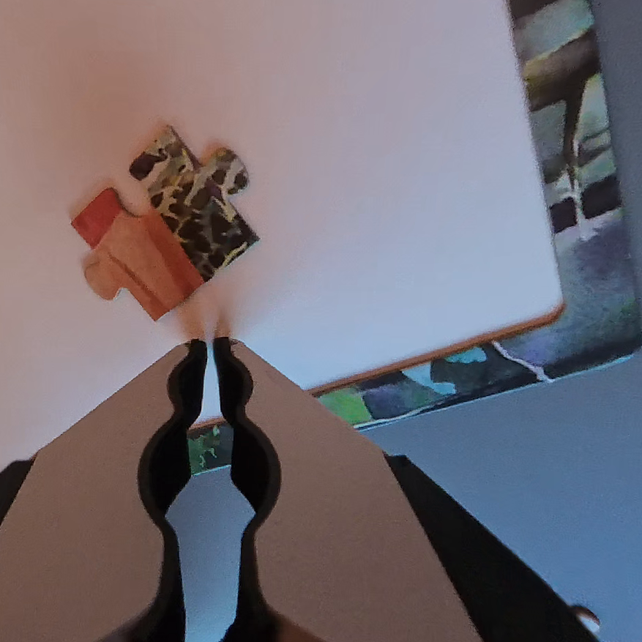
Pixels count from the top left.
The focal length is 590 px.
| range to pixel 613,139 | 13.9cm. |
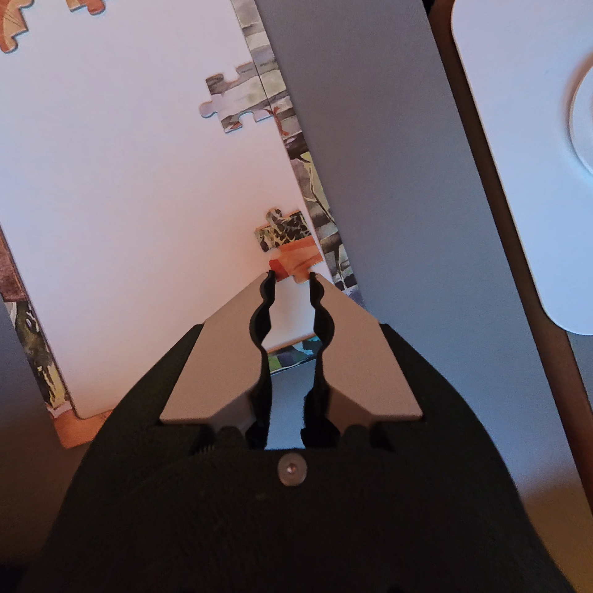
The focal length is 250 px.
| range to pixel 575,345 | 15.6cm. |
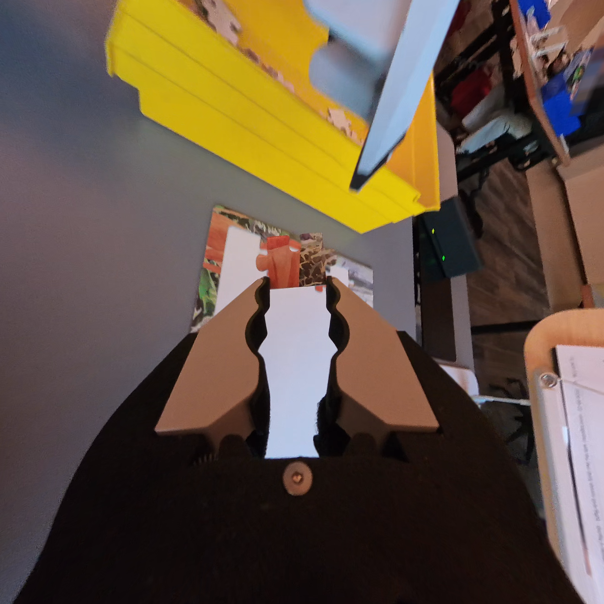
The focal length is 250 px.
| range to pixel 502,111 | 200.4cm. |
